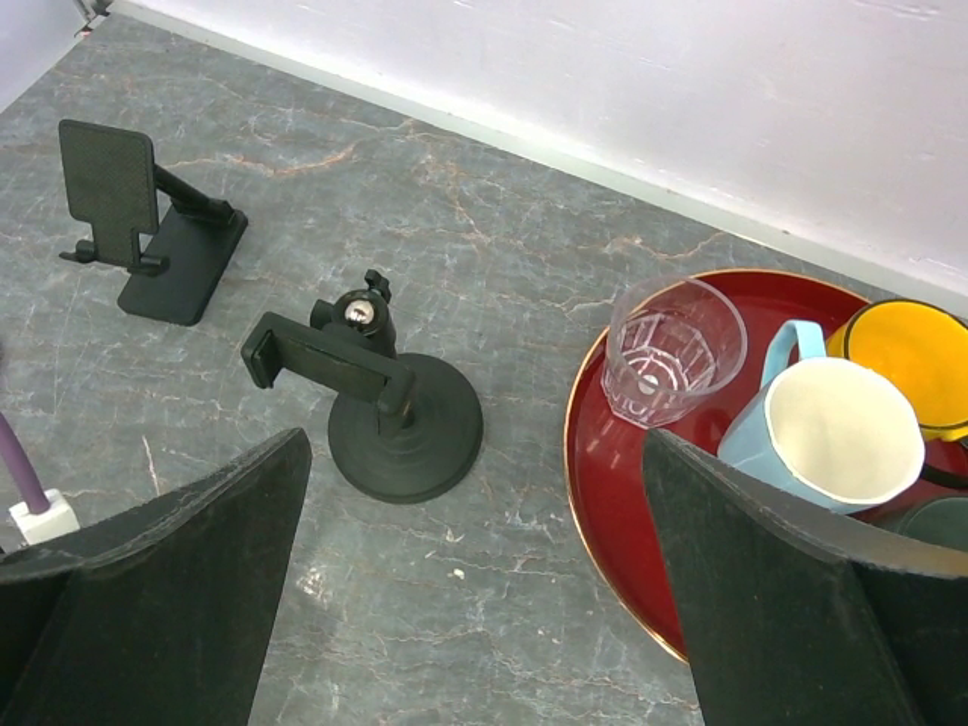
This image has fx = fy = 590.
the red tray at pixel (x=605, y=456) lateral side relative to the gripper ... Right.
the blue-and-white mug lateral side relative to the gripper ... Right.
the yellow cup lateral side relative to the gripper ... Right.
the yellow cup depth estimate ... 38.1 cm.
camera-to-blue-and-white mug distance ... 31.7 cm.
